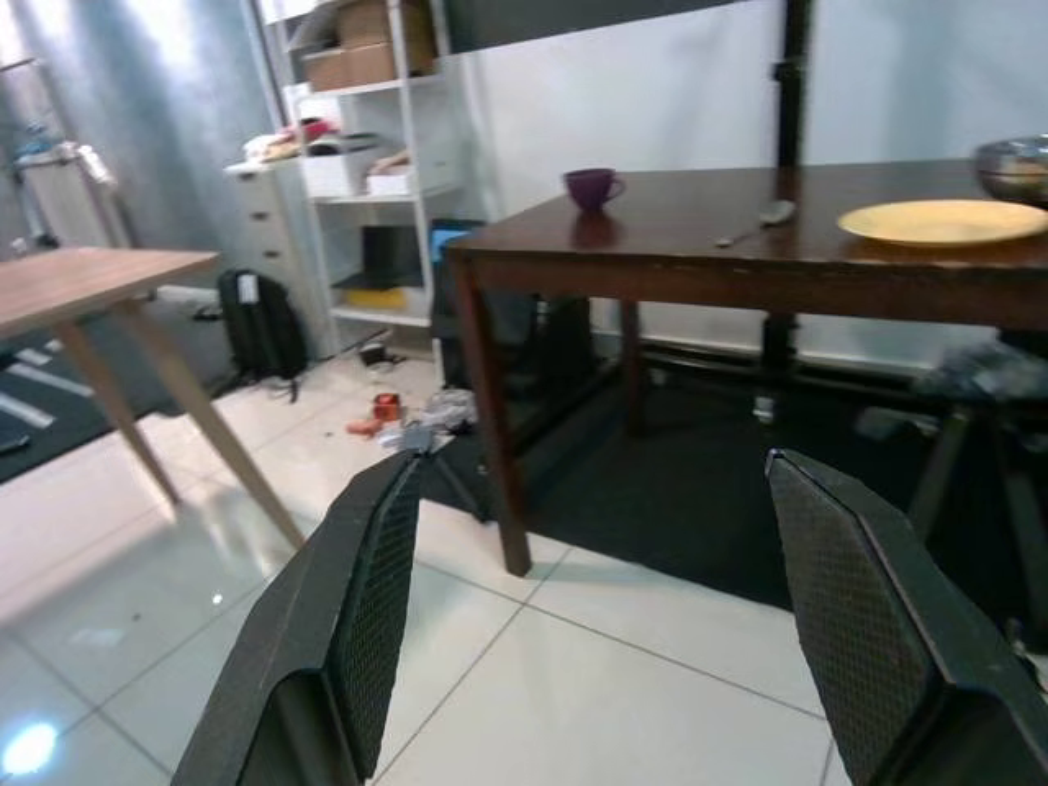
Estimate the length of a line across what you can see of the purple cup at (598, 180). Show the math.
Physical size ≈ 8.1 cm
Endpoints: (573, 199), (613, 169)
Apparent size = √((613 - 573)² + (199 - 169)²) = 50 px
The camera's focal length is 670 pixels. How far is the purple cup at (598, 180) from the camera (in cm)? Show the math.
Depth = focal length × physical size / apparent size = 670 × 8.1 / 50 = 108.5 cm
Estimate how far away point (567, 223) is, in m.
1.057
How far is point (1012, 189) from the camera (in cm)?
81.1
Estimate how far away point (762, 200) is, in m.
1.019
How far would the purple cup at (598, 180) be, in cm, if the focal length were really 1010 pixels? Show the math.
Depth = focal length × physical size / apparent size = 1010 × 8.1 / 50 = 163.6 cm
